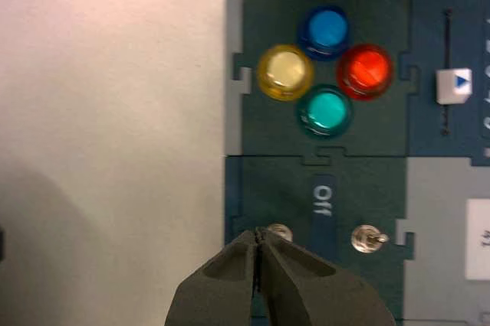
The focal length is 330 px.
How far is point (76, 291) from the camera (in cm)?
29.3
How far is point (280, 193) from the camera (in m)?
0.199
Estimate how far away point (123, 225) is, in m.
0.290
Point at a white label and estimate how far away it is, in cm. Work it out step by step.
Position in the image: (487, 210)
Opposite edges: (486, 280), (489, 199)
Span in the image = sqrt((489 - 486)^2 + (280 - 199)^2) = 81 px
Actual span: about 4.9 cm
Distance from the camera = focal length * actual span / span in the image = 330 * 4.9 / 81 = 20.0 cm
